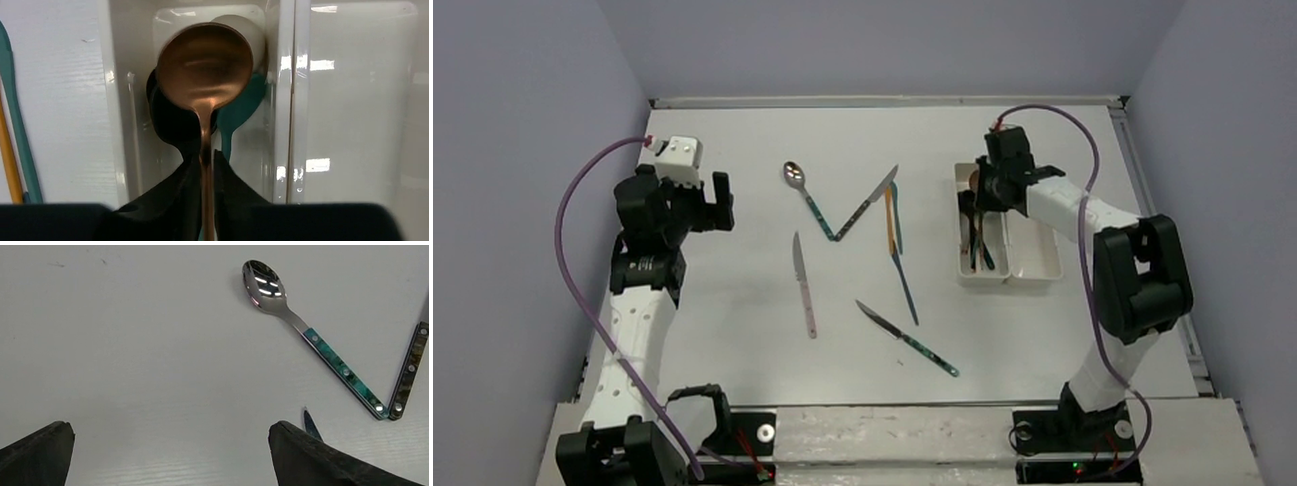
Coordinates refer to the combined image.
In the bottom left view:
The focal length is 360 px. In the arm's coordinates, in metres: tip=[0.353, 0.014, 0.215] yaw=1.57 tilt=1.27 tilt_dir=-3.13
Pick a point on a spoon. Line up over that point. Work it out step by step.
Spoon: at (264, 284)
Spot straight below the gripper: (189, 484)
Gap right in the picture ≈ 0.083 m
Gap up in the picture ≈ 0.200 m
Picture right, in the arm's axes = (cos(yaw), sin(yaw)) = (cos(1.57), sin(1.57)) = (0.001, 1.000)
Picture up, in the arm's axes = (-sin(yaw), cos(yaw)) = (-1.000, 0.001)
Move = gap right × picture right + gap up × picture up = 0.083 × (0.001, 1.000) + 0.200 × (-1.000, 0.001) = (-0.200, 0.083) m
Target = tip + move = (0.353, 0.014) + (-0.200, 0.083) = (0.153, 0.097) m
Distance to move = √((-0.200)² + 0.083²) = 0.217 m
Lined up before moving (within 0.02 m)? 0.217 ≥ 0.02, so no
